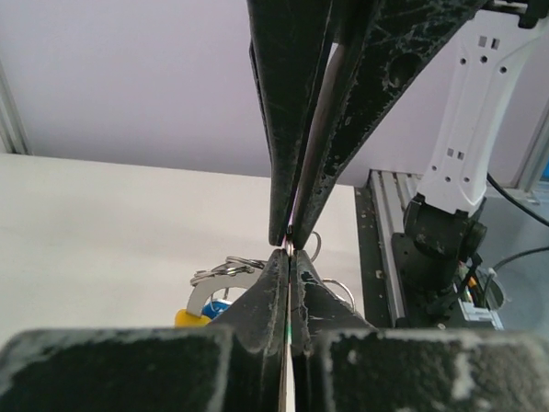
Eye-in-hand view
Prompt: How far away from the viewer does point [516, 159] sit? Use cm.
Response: 73 centimetres or so.

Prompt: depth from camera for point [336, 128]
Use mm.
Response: Estimated at 108 millimetres.

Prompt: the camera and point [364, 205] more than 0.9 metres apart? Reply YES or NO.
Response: NO

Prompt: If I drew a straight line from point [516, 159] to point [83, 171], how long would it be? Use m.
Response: Just about 0.81 metres.

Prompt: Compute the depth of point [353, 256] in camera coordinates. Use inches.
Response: 23 inches.

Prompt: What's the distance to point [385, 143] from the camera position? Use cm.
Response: I'd say 76 centimetres.

